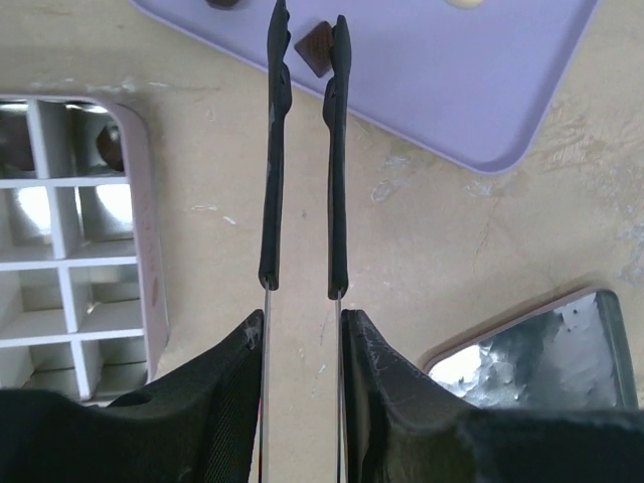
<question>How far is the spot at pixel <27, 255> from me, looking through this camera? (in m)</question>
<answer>0.262 m</answer>
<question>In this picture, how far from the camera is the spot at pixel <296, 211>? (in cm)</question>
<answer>31.7 cm</answer>
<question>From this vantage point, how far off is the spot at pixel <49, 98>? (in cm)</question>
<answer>22.5 cm</answer>
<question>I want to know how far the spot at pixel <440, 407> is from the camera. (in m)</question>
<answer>0.072 m</answer>
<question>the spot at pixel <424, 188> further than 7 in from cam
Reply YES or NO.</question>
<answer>YES</answer>
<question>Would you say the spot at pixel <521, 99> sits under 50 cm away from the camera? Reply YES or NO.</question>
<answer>YES</answer>
